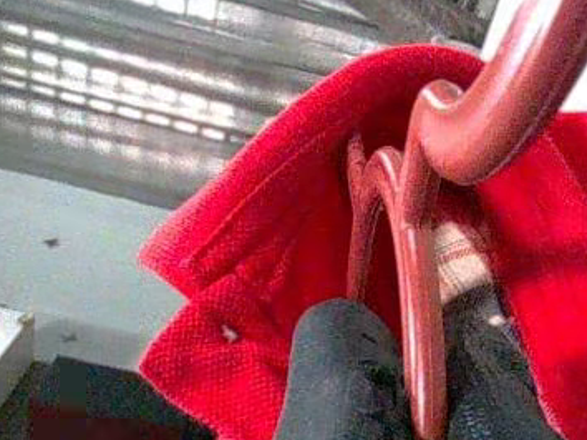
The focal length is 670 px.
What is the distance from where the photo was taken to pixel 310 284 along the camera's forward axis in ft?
0.444

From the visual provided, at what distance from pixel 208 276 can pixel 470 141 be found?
0.076 meters

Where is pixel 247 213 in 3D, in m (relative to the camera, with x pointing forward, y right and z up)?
(0.132, -0.009, 0.001)

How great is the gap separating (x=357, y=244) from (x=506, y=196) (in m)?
0.030

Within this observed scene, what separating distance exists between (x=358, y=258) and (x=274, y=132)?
0.030 meters

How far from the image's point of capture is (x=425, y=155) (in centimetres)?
7.0

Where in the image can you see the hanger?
[538, 44]

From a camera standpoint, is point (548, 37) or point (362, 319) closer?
point (548, 37)

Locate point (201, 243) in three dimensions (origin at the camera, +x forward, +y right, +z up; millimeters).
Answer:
(128, -17, -5)

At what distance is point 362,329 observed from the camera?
0.263 feet

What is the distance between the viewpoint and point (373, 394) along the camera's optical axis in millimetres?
69

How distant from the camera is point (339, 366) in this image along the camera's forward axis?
2.87 inches

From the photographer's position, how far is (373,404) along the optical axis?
68 millimetres

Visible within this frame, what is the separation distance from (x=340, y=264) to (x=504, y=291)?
3.5cm

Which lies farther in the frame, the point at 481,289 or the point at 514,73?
the point at 481,289

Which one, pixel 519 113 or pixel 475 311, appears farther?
pixel 475 311

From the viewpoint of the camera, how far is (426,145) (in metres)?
0.067

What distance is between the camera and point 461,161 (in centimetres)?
6.3
